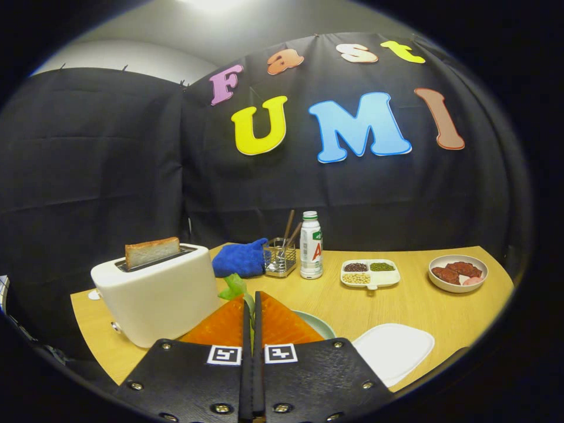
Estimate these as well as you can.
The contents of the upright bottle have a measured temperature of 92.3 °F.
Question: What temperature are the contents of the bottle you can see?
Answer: 92.3 °F

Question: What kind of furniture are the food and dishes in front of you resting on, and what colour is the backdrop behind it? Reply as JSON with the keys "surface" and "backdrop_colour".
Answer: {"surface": "table", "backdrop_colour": "black"}

Question: Camera distance of the surface at column 304, row 282? Roughly is fine. Reply in plain English.
Answer: Looking through the camera, the surface at column 304, row 282 is about 479 millimetres away.

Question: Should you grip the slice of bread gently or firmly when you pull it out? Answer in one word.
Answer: Gently

Question: Is the pale plate @ column 322, row 324 nearer the camera than the surface at column 197, row 221, or is it the reverse? Reply in plain English.
Answer: Of the pale plate @ column 322, row 324 and the surface at column 197, row 221, the camera is closer to the pale plate @ column 322, row 324.

Question: depth of the toaster @ column 157, row 294
Roughly is fine. Reply in plain English.
Answer: Seen from the camera, the toaster @ column 157, row 294 lies at a depth of 214 millimetres.

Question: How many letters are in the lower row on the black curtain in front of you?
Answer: There are three letters in the lower row.

Question: Guess how far the surface at column 253, row 257 is from the lens. Roughly is fine. Reply in plain English.
Answer: The distance between the lens and the surface at column 253, row 257 is 543 millimetres.

